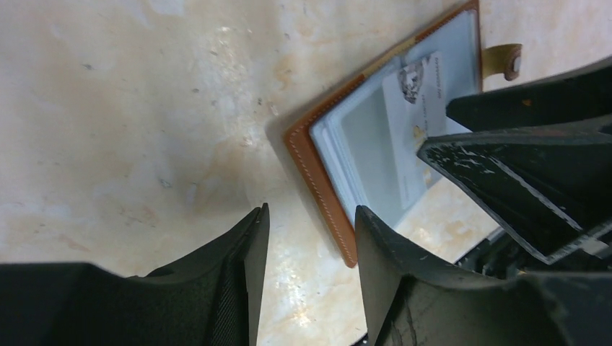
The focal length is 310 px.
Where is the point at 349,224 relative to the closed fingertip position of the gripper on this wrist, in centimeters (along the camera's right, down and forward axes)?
(2.2, 1.1, 3.2)

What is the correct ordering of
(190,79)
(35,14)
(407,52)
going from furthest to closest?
(407,52)
(190,79)
(35,14)

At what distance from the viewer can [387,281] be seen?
0.271 ft

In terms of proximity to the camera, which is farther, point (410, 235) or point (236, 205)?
point (410, 235)

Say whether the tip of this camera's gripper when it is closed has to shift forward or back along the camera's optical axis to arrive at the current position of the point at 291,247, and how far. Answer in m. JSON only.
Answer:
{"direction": "forward", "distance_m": 0.029}

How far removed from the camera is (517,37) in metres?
0.24

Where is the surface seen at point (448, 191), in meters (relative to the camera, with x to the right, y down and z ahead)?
(0.113, 0.015, 0.255)

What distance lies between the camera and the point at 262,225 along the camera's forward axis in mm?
123

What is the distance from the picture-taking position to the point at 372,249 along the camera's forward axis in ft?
0.33

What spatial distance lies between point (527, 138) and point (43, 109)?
0.610 ft

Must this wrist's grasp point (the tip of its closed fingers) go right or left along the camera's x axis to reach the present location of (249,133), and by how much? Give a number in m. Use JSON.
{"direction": "left", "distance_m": 0.029}

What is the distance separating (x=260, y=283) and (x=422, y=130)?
135 millimetres

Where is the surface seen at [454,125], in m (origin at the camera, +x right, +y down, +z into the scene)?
(0.101, -0.034, 0.219)

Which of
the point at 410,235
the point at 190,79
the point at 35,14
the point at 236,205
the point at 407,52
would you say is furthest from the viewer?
the point at 410,235

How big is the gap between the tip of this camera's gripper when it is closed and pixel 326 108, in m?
0.05

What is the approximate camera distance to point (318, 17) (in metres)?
0.15

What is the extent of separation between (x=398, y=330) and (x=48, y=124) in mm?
125

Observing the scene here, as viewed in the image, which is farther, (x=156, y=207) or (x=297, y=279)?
(x=297, y=279)

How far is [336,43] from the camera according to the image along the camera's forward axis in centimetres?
15.6

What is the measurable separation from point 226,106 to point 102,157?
0.167 feet

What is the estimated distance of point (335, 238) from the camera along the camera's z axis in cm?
18.4

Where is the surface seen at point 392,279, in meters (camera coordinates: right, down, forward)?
(0.020, 0.026, 0.077)

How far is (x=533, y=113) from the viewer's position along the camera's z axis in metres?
0.18

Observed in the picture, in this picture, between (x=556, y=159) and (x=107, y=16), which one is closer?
(x=107, y=16)

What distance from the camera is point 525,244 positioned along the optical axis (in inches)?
5.90

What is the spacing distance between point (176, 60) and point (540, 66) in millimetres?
310

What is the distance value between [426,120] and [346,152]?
0.07 m
